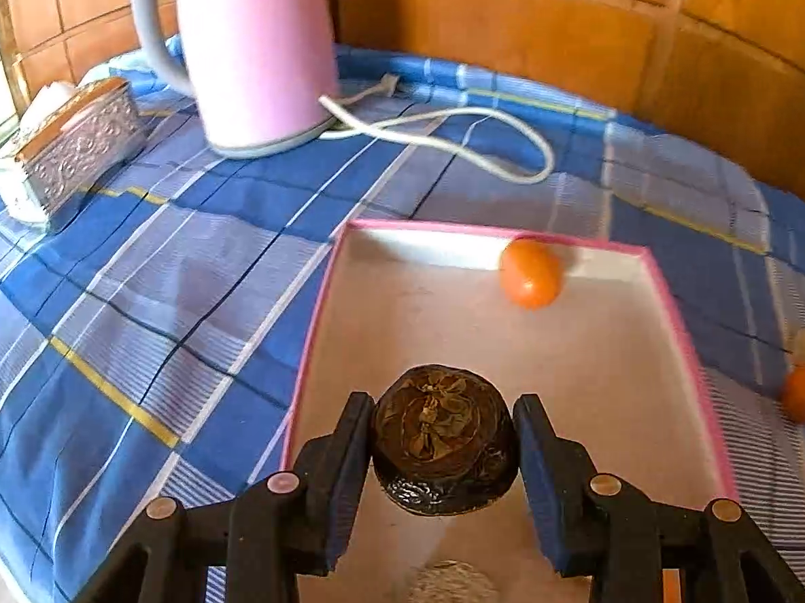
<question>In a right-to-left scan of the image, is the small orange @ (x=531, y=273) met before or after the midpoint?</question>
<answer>before</answer>
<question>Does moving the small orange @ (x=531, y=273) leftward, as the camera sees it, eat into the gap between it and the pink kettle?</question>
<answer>yes</answer>
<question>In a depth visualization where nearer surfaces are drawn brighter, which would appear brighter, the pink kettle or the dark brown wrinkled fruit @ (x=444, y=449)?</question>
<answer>the dark brown wrinkled fruit</answer>
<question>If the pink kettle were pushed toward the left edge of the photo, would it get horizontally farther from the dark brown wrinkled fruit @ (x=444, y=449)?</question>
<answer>yes</answer>
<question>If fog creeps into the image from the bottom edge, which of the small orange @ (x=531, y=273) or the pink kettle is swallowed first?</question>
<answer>the small orange</answer>
